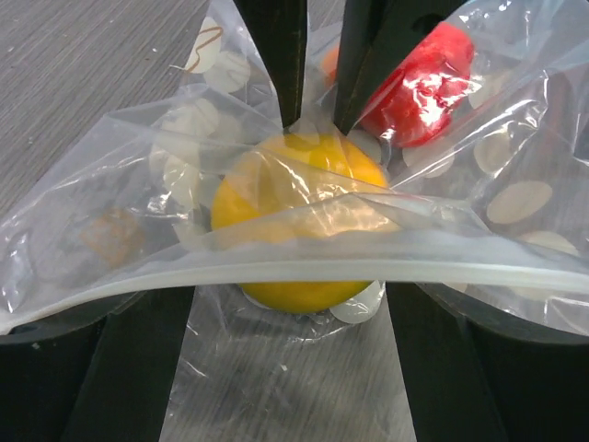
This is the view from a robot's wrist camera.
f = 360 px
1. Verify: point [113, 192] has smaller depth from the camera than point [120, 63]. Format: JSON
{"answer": true}
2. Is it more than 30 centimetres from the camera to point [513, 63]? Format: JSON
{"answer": false}
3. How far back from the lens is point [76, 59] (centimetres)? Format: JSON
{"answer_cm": 23.2}
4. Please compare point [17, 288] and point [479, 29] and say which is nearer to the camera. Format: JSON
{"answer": "point [17, 288]"}
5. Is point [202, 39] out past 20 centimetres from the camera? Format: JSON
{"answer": true}
